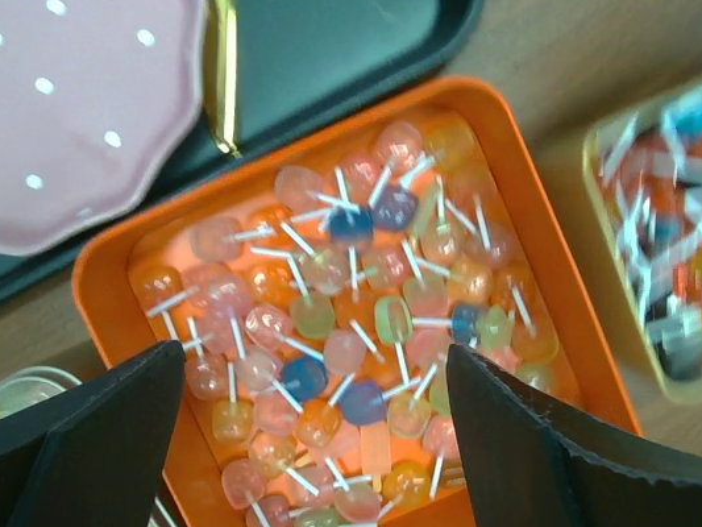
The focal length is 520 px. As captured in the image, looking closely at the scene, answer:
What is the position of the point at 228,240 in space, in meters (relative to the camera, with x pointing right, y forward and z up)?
(-0.059, 0.244, 0.011)

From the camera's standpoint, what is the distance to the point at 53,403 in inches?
3.66

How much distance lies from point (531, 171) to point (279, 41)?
0.434 feet

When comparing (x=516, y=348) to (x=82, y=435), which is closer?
(x=82, y=435)

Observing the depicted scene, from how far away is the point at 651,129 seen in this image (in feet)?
0.791

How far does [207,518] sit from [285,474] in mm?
46

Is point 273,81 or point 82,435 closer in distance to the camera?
point 82,435

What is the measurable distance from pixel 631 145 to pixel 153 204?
0.736ft

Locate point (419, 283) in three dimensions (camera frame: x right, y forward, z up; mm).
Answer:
(33, 246, -10)

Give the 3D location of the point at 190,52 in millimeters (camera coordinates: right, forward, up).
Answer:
(-72, 228, 95)

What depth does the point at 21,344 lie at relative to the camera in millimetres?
253

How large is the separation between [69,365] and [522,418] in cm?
23.5

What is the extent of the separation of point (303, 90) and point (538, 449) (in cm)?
20.5

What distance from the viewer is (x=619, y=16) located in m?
0.246

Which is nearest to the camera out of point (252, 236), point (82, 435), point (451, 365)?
point (82, 435)

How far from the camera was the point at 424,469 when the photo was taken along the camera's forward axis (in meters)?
0.257

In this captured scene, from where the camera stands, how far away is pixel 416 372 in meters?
0.251

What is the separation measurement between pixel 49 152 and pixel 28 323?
0.086 meters

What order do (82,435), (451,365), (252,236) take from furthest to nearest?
(252,236), (451,365), (82,435)

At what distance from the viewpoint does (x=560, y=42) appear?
246 millimetres

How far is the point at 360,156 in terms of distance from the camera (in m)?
0.241

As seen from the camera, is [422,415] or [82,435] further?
[422,415]

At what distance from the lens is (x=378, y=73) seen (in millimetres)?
242
